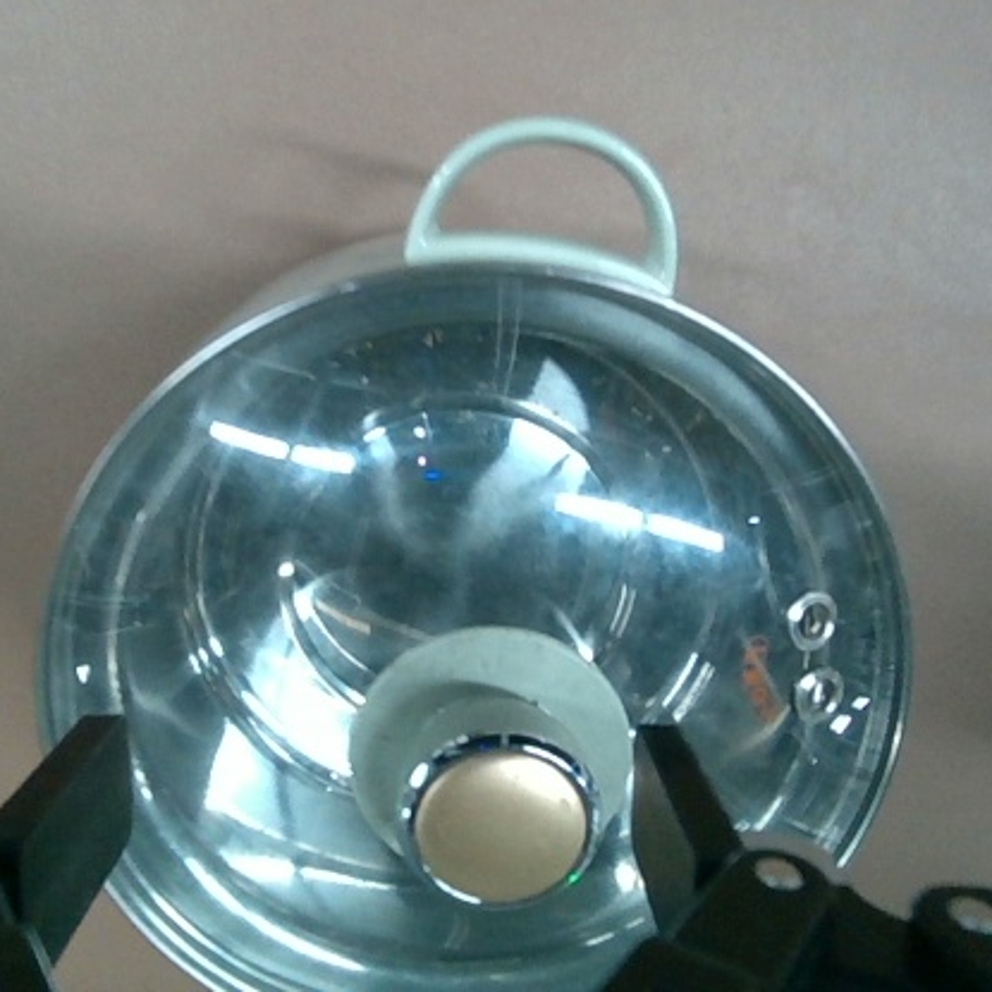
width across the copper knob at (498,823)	0.037 m
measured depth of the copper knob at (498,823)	0.197 m
